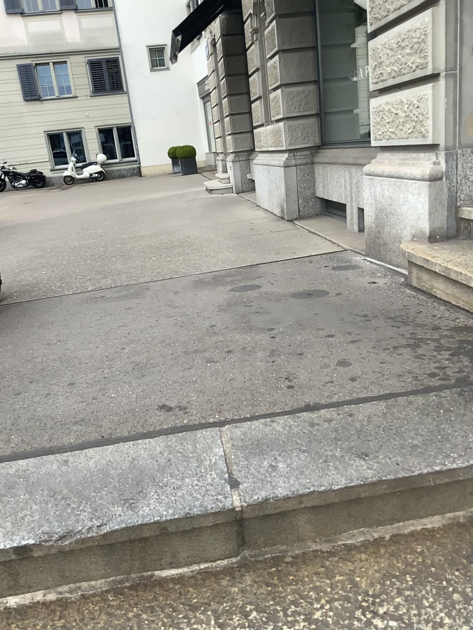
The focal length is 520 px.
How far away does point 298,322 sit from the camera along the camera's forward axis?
2.31 metres

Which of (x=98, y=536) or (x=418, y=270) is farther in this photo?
(x=418, y=270)

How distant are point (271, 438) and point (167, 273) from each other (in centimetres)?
265

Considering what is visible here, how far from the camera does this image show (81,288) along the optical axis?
3793mm

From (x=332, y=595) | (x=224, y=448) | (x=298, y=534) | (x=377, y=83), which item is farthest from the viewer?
(x=377, y=83)

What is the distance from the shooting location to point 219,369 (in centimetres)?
188

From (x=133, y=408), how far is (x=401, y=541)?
852mm

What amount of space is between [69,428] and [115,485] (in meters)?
0.37

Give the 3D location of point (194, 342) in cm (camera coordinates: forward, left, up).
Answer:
(222, 17, -14)

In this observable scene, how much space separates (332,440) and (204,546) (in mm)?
400

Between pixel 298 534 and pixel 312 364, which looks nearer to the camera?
pixel 298 534

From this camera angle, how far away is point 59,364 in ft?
7.00

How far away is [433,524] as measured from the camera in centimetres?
123

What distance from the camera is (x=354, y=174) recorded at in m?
4.18

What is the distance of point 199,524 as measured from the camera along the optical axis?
3.79ft

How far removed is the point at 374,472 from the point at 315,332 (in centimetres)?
100

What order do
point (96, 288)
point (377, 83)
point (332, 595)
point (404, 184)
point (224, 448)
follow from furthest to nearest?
point (96, 288), point (377, 83), point (404, 184), point (224, 448), point (332, 595)

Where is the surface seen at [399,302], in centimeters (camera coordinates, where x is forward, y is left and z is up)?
(241, -75, 2)

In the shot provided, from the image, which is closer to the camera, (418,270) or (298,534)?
(298,534)

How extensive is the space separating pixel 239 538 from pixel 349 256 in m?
2.76

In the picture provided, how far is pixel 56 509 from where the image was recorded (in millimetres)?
1179

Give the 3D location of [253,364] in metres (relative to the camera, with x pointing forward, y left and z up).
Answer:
(1.89, -0.07, -0.20)

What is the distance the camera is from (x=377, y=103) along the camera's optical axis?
3096 millimetres
